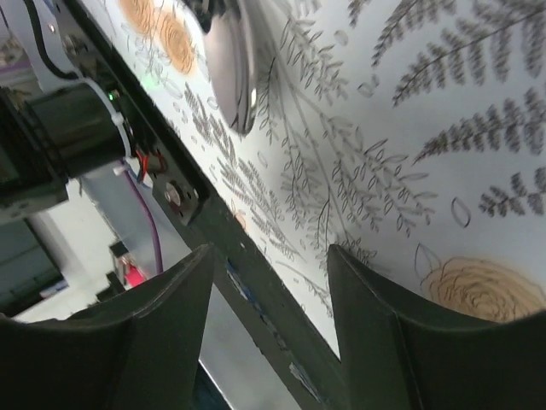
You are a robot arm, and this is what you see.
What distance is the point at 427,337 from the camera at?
About 2.1in.
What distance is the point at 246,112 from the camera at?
About 4.7in.
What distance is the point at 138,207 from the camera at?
About 16.2in.
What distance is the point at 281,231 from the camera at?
About 7.1in.
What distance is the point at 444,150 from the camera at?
About 3.7in.
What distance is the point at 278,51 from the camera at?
About 4.7in.
